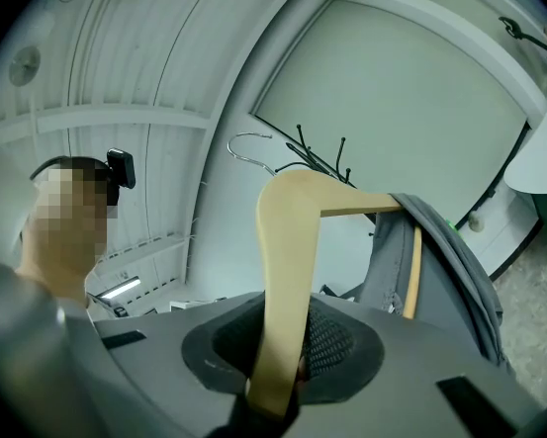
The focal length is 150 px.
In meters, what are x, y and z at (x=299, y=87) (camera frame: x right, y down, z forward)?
(0.208, -1.146, 1.033)

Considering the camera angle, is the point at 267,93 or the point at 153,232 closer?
the point at 267,93

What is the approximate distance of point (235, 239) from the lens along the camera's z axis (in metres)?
1.756

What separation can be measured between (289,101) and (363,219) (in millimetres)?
1179

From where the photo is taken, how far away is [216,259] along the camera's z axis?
2.164 m

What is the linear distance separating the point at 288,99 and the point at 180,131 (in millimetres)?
1097

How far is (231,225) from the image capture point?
172.1 cm

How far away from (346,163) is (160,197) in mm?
2041

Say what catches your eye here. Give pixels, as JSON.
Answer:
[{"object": "wooden hanger", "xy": [285, 261]}]

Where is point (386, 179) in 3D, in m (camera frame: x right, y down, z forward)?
(0.807, -0.284, 0.889)

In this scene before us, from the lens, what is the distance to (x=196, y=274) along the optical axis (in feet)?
9.377

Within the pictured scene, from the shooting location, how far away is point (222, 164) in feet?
5.047

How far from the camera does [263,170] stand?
1271mm

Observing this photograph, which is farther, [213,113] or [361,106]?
[213,113]

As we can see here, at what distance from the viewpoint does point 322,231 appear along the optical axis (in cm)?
108.1

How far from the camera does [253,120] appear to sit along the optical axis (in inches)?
46.24

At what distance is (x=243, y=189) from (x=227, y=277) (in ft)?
4.613

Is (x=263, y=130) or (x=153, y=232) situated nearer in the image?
(x=263, y=130)
